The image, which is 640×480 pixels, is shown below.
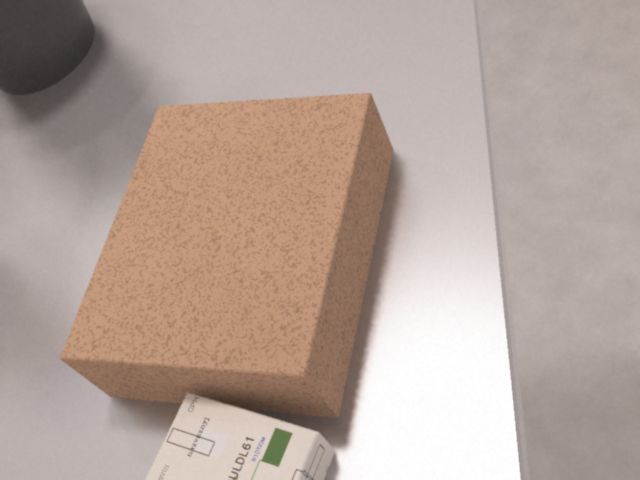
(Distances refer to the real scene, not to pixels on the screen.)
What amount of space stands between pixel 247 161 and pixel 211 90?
142 mm

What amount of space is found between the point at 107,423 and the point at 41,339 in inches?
3.25

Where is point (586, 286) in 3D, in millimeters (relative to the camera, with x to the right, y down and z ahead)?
(429, 75, 1348)

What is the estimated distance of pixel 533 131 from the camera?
5.083 ft

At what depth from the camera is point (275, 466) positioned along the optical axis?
0.387m

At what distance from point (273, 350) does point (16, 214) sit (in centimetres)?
27.7

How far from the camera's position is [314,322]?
0.392 m

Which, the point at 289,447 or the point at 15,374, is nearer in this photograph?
the point at 289,447

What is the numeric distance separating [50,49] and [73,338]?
28.2 cm

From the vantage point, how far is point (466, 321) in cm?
42.6

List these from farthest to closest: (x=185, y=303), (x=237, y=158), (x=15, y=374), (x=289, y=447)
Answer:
1. (x=15, y=374)
2. (x=237, y=158)
3. (x=185, y=303)
4. (x=289, y=447)

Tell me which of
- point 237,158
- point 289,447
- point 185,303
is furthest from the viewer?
point 237,158

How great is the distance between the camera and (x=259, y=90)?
0.571m

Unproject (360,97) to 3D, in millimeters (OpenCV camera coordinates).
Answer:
(22, -79, 462)

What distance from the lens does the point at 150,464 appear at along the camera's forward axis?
44.0 cm

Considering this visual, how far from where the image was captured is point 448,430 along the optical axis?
39.8cm

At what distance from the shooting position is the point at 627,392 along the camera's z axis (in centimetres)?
123.5

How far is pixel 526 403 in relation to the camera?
1.275 m

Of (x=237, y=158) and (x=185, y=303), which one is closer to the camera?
(x=185, y=303)

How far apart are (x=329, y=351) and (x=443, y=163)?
0.470 feet

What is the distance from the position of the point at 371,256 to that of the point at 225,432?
0.127 metres

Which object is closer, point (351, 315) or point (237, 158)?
point (351, 315)

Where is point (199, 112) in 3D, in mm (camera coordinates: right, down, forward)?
(-72, -76, 498)
